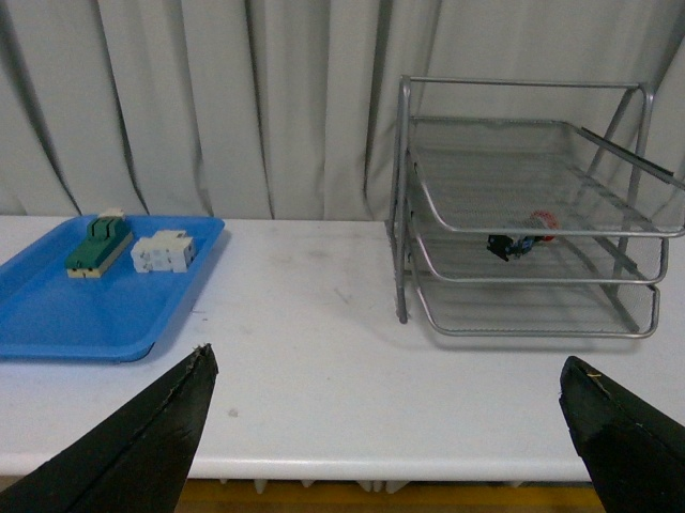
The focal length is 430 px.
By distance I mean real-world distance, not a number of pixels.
Distance of point (328,230) relative to point (364,236)? -> Looks like 0.066 metres.
Is point (328,230) nearer to the camera than point (174,435), or the other way round? -> The closer one is point (174,435).
Between point (254,75) and point (195,206), which is nearer the lens? -> It looks like point (254,75) is nearer.
